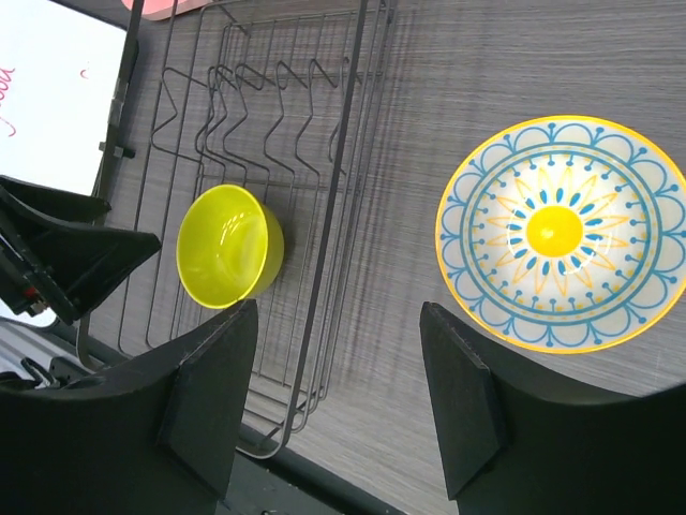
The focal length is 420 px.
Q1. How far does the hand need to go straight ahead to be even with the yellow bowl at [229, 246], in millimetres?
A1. Counting only the direction the gripper points, the yellow bowl at [229, 246] is ahead of the jaw tips by 204 millimetres.

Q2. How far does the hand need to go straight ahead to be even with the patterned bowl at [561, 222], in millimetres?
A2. Counting only the direction the gripper points, the patterned bowl at [561, 222] is ahead of the jaw tips by 95 millimetres.

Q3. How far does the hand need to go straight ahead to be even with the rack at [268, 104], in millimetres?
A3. Counting only the direction the gripper points, the rack at [268, 104] is ahead of the jaw tips by 338 millimetres.

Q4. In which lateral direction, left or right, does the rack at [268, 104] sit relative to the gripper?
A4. Relative to the end effector, the rack at [268, 104] falls on the left.

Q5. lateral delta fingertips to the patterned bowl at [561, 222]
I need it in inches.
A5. Compared with the fingertips, the patterned bowl at [561, 222] sits off to the side by 5.2 inches right.

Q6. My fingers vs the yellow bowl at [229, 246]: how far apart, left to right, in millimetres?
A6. To be in line with the yellow bowl at [229, 246], the fingertips should slide 116 millimetres left.

